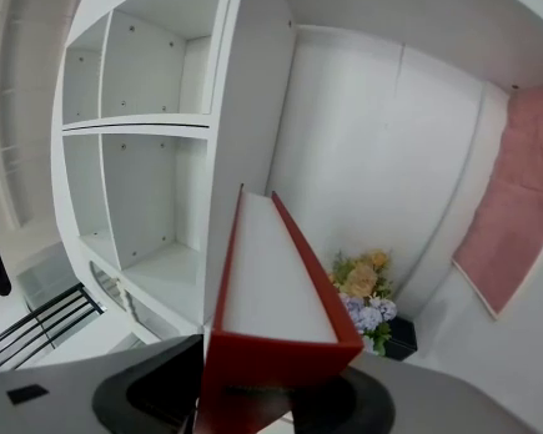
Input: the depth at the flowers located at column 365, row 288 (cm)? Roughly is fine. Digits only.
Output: 40
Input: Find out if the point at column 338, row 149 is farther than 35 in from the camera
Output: No.
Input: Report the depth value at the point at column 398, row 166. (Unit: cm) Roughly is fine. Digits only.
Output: 37
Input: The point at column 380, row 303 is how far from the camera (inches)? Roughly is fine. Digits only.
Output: 12
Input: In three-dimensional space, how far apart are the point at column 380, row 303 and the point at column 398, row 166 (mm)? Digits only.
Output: 282
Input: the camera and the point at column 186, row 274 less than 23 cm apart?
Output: No.
